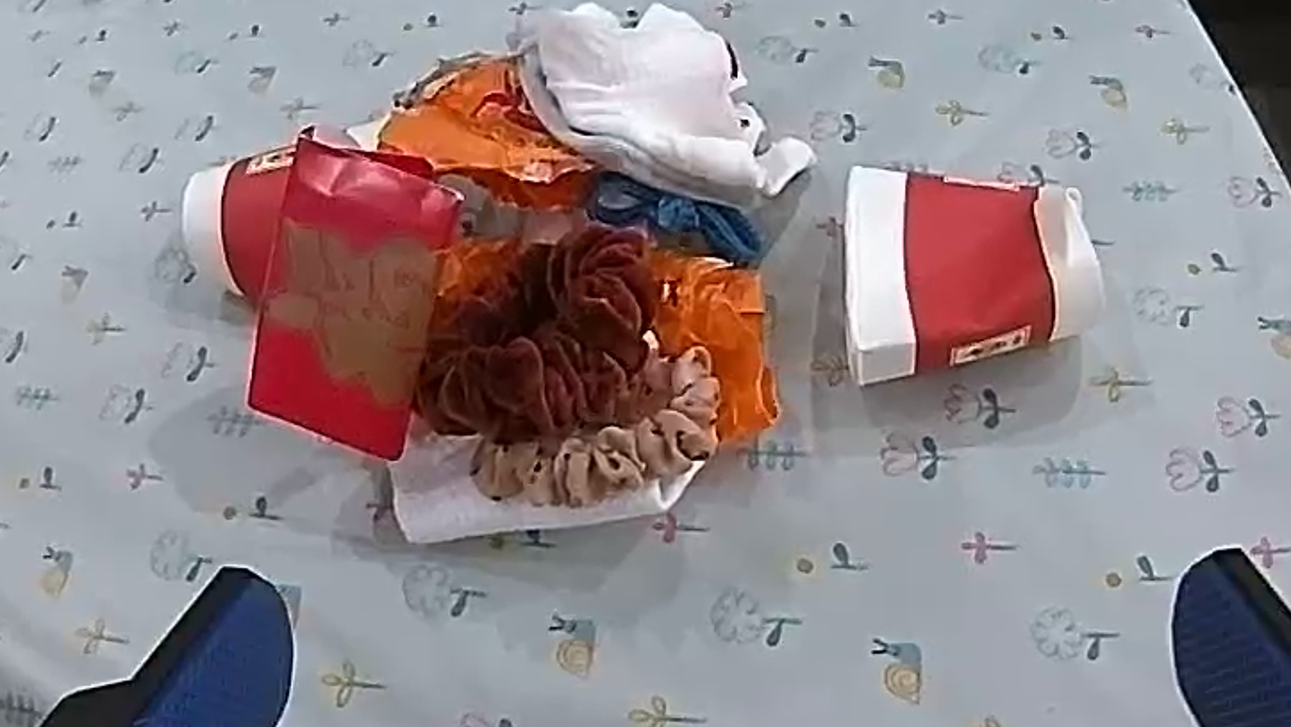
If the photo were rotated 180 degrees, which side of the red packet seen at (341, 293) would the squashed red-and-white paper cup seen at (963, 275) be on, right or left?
left

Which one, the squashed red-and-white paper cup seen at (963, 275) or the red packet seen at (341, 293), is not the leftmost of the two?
the squashed red-and-white paper cup

